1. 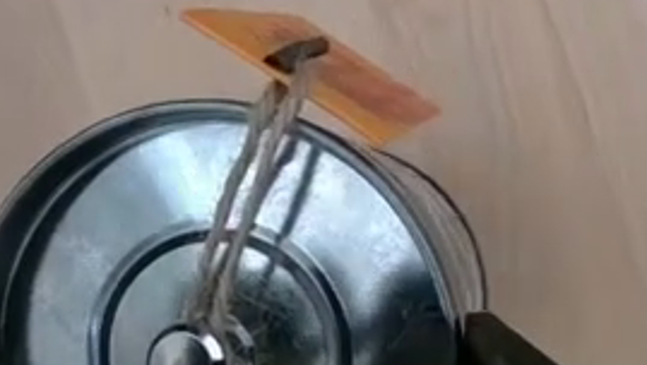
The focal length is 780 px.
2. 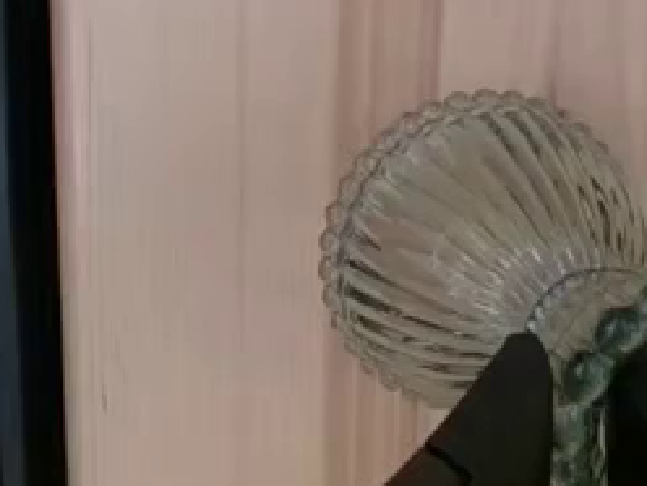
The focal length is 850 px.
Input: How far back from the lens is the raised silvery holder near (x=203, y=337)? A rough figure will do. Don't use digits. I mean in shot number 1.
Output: Twelve centimetres
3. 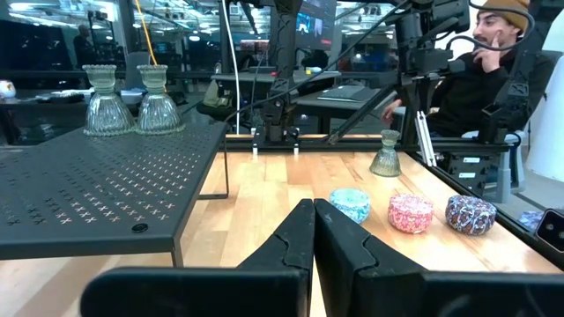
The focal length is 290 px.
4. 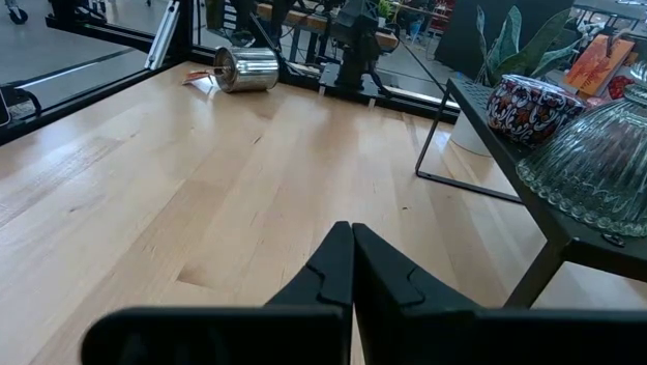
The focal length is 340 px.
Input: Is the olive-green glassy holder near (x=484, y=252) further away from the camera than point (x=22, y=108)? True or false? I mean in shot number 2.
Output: False
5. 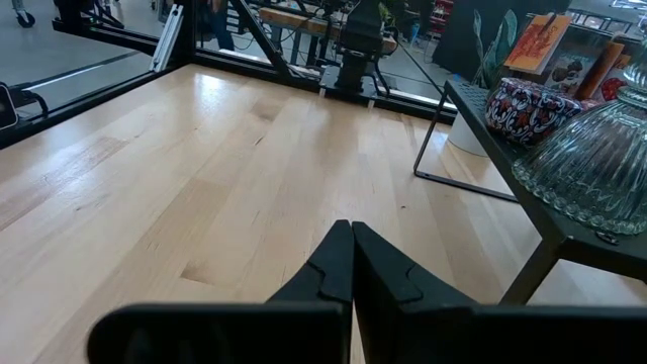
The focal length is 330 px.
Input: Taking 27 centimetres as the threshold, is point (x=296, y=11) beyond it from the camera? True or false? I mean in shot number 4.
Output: True
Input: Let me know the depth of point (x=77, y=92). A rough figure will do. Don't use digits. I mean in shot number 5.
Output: Forty-four centimetres
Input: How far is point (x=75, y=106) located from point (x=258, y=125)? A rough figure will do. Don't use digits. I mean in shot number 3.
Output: One hundred sixty-one centimetres
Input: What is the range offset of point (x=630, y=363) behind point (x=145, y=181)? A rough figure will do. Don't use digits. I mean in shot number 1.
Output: Eight centimetres
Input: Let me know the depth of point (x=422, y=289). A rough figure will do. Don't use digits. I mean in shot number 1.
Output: Twelve centimetres
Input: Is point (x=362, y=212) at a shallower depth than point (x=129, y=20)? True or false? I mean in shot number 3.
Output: True
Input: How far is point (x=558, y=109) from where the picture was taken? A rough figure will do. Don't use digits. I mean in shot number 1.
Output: Twenty-two centimetres
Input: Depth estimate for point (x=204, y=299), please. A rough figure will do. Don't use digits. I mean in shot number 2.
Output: Twenty-one centimetres
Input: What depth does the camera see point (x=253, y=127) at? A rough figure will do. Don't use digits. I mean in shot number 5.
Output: Forty-eight centimetres
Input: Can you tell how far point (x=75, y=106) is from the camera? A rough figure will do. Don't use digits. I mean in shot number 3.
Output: One hundred eighty-one centimetres
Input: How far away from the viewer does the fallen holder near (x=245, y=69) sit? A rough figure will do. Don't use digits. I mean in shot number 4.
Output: Fifty-six centimetres
